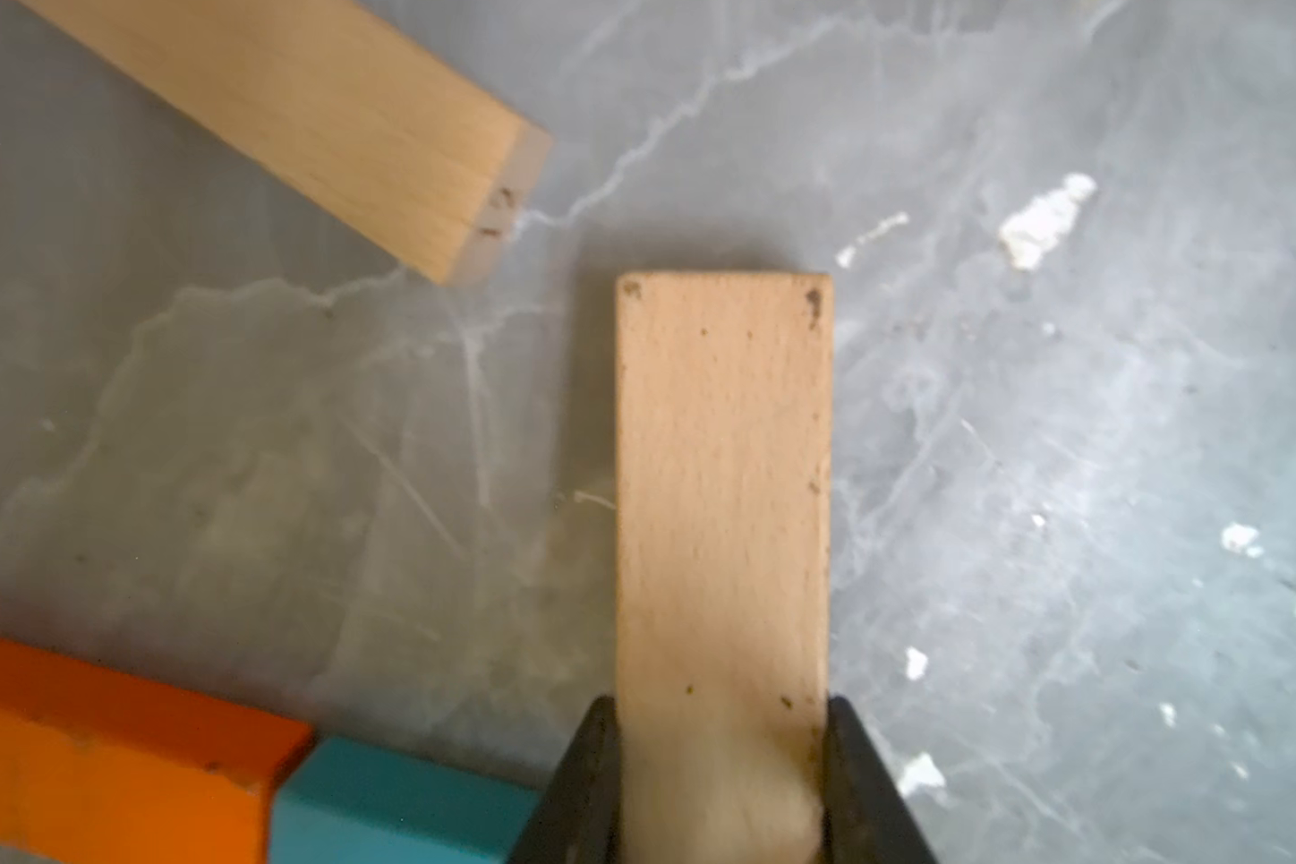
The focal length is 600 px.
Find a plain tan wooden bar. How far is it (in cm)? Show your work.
Position in the image: (724, 347)
Opposite edges: (618, 606), (827, 607)
Apparent size = √((827 − 618)² + (607 − 606)²) = 209 px
Real size ≈ 2.8 cm
Distance from the camera = focal length × real size / apparent size = 600 × 2.8 / 209 = 8.0 cm
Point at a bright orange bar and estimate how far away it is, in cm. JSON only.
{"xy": [86, 765], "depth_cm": 10.7}
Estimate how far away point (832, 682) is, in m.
0.108
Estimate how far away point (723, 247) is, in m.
0.094
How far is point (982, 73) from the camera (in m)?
0.087
